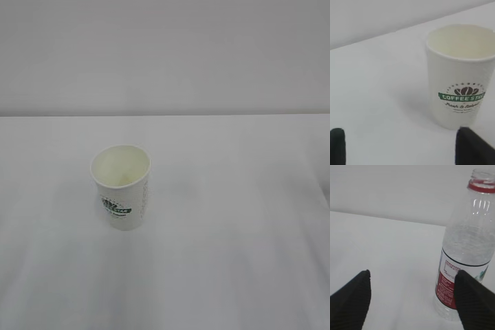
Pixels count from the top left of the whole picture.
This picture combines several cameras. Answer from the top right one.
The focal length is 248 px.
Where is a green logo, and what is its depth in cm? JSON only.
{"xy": [461, 97], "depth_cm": 27.6}
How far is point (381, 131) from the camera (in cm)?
32.1
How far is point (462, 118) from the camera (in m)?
0.304
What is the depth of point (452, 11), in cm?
63.5
